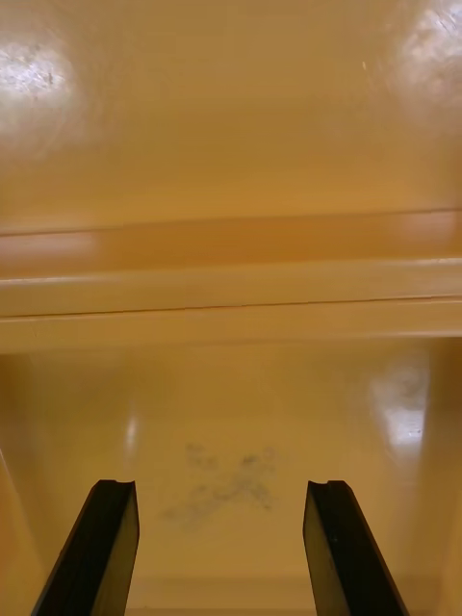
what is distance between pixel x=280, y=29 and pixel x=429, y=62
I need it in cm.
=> 6.5 centimetres
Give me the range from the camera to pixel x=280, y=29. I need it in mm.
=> 156 millimetres
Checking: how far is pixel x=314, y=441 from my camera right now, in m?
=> 0.233 metres
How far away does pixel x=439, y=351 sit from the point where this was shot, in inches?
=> 8.2 inches
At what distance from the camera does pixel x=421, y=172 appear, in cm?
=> 17.5 centimetres
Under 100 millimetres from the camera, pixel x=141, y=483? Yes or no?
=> No
